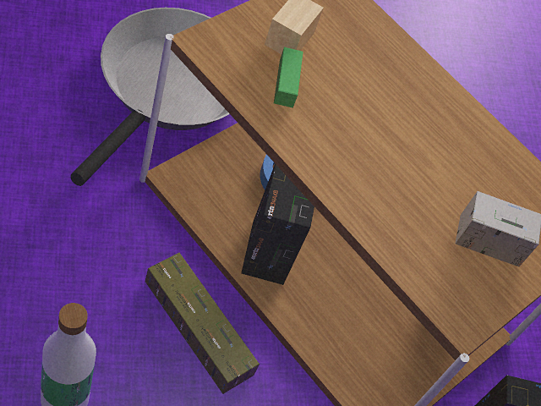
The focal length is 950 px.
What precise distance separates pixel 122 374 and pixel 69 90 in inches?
18.70

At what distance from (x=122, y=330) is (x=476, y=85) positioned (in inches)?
30.72

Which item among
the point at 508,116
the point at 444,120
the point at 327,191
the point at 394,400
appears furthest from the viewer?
the point at 508,116

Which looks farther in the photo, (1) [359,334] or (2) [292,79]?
(1) [359,334]

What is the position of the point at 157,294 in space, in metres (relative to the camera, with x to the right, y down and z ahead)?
(-0.154, 0.125, 1.294)

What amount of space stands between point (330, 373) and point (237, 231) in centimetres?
24.6

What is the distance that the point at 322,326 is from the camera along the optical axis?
4.319ft

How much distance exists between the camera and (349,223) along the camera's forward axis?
106.1cm

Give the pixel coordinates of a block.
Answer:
(288,77)

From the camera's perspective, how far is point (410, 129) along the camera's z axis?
3.800 ft

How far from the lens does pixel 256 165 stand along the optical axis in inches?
56.86

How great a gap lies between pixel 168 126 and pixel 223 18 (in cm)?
29.3

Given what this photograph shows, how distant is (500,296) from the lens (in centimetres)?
105.1

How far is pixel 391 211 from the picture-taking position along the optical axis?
108.3 cm

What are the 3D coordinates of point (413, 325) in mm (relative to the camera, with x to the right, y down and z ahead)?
(203, 173, 1349)

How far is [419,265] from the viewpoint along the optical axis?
3.449 feet

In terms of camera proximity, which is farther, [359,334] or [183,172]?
[183,172]

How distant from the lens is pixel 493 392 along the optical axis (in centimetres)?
119.6
